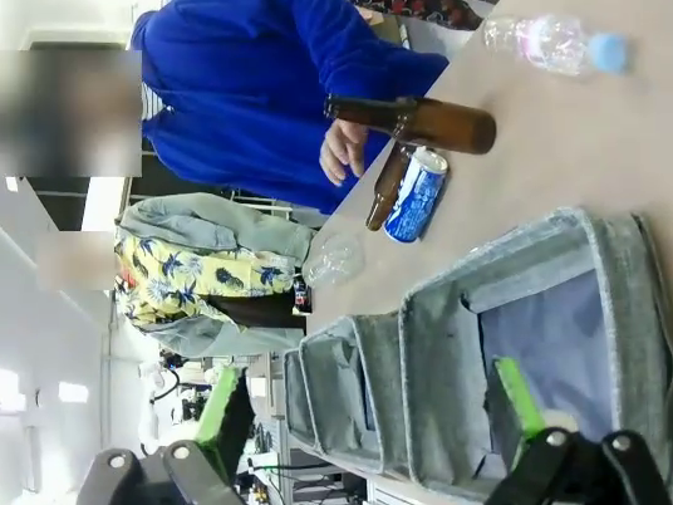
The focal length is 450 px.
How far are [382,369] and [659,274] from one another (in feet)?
1.223

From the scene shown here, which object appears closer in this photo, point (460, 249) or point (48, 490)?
point (460, 249)

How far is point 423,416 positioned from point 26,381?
359.8 cm

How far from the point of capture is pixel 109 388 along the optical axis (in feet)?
17.693

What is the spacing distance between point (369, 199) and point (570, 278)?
1.760ft

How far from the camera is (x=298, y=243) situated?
1.300 metres

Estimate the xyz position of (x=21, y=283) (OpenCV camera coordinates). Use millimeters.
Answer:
(-2490, 254, 2983)

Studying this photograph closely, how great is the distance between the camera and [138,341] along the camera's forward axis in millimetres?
5633

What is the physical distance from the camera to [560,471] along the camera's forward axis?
0.084 meters

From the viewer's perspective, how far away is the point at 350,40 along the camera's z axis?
70.5 centimetres

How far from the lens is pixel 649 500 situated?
66mm

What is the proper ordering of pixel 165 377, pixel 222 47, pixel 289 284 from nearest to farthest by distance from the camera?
pixel 222 47 → pixel 289 284 → pixel 165 377

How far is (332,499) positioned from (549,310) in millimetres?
2633

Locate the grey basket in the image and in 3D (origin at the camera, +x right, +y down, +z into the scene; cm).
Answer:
(640, 308), at (19.4, 3.7, 24.3)

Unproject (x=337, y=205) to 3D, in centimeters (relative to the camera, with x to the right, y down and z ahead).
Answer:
(0.1, -11.1, 106.9)

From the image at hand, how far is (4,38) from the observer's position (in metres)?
2.707

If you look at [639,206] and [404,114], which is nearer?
[639,206]

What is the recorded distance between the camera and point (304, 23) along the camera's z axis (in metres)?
0.728
